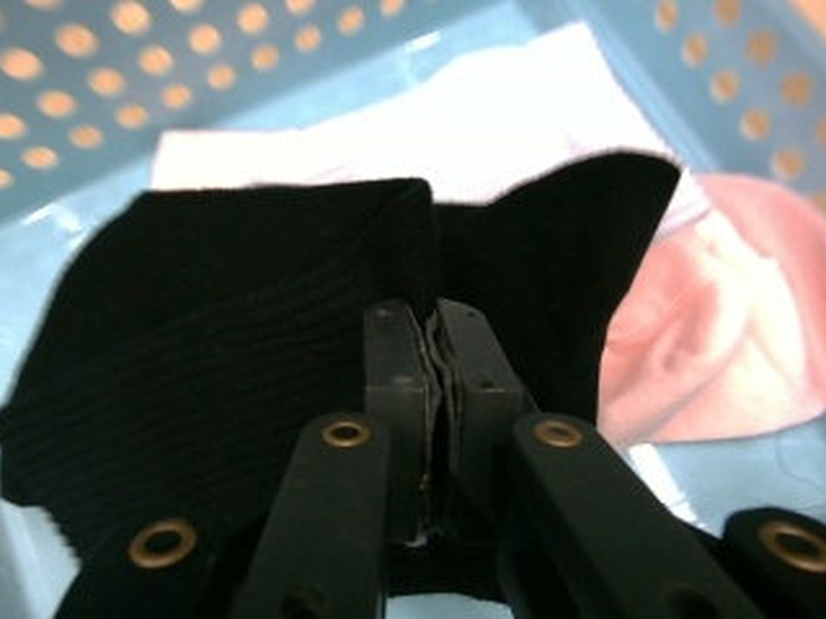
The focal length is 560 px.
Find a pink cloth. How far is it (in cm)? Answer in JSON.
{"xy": [731, 334], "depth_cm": 14.5}
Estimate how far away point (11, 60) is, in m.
0.138
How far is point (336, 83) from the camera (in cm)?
19.3
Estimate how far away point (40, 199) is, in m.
0.183
